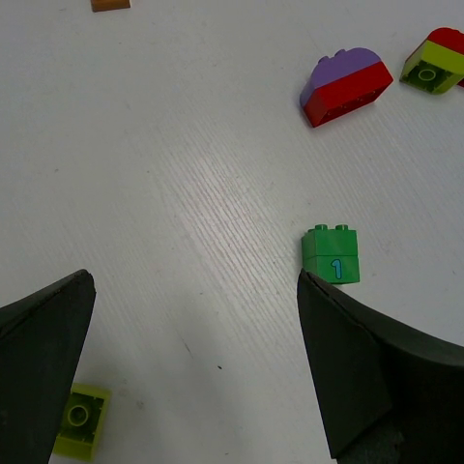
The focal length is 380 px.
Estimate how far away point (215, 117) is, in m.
0.316
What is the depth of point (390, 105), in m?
0.330
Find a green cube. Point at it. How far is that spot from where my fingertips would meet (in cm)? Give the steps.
Where the fingertips would meet: pixel (194, 279), depth ~ 14.9 cm
Green cube: pixel (332, 254), depth ~ 27.2 cm
Forward = object depth - fingertip depth = 27.2 - 14.9 = 12.3 cm
Right of the fingertips ~ 9.3 cm
Down from the fingertips ~ -0.4 cm
Distance = sqrt(forward**2 + right**2 + down**2) = sqrt(12.3**2 + 9.3**2 + (-0.4)**2) = 15.4 cm
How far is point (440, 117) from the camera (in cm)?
33.1
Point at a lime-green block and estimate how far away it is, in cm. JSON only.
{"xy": [80, 421], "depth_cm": 25.1}
